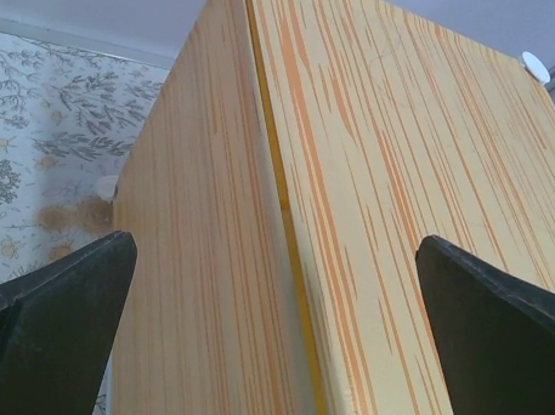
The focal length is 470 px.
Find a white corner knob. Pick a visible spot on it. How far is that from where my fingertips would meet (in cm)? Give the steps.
Where the fingertips would meet: pixel (267, 244), depth ≈ 14.9 cm
White corner knob: pixel (531, 63), depth ≈ 42.4 cm
Forward = object depth − fingertip depth = 42.4 − 14.9 = 27.5 cm
Right of the fingertips ≈ 23.3 cm
Down from the fingertips ≈ -12.9 cm
Distance = √(forward² + right² + down²) = √(27.5² + 23.3² + (-12.9)²) = 38.3 cm
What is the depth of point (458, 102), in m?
0.319
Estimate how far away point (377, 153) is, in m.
0.245
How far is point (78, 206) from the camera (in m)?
0.505
